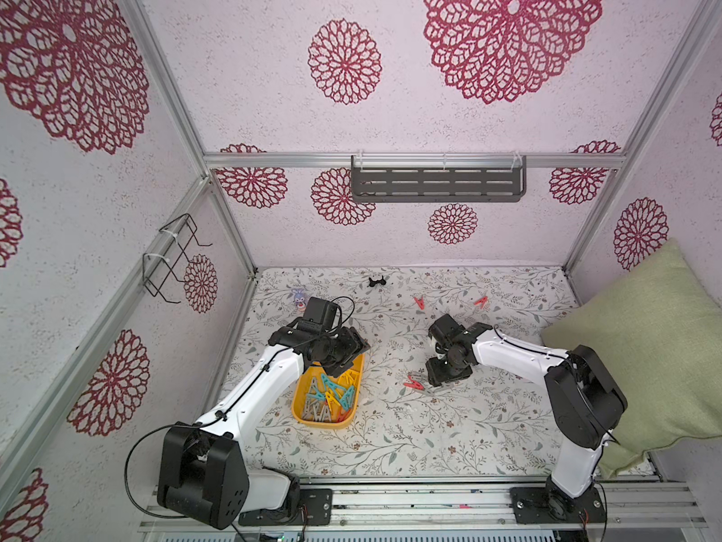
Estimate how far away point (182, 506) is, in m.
0.422
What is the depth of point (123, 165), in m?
0.693
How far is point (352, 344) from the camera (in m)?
0.742
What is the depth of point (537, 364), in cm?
54.0
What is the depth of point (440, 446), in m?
0.846
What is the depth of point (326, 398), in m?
0.894
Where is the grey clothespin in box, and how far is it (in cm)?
(316, 409), 88.3 cm
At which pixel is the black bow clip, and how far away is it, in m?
(382, 281), 1.190 m
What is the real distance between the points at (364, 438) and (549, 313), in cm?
71.5
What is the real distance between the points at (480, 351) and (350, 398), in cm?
41.4
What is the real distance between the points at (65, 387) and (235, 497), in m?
0.360
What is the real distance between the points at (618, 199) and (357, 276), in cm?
87.1
